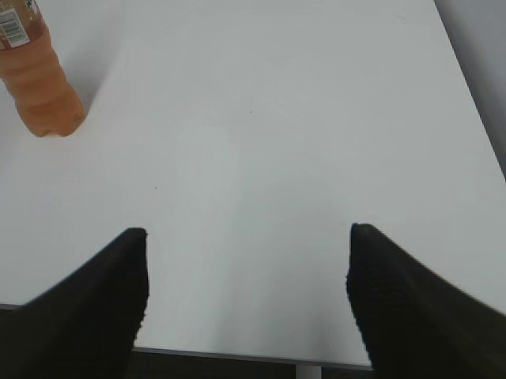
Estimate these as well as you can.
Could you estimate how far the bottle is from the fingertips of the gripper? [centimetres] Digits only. 36.0
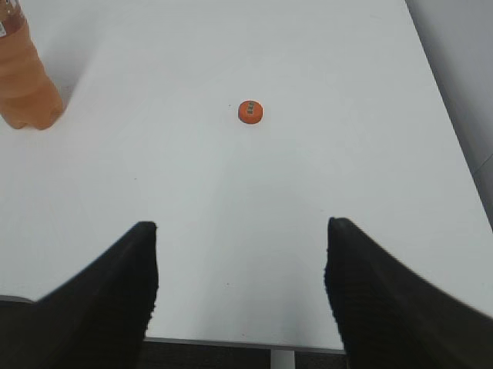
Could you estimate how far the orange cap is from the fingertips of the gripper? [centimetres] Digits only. 33.5
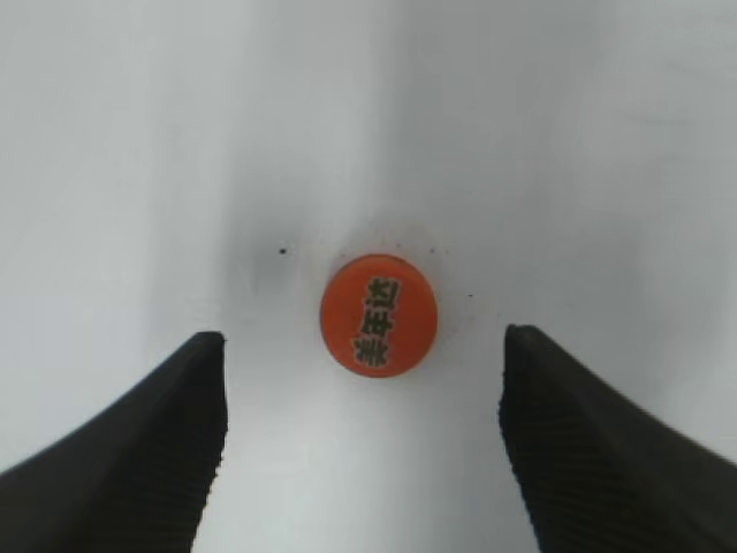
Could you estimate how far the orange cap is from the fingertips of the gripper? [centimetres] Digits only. 1.5
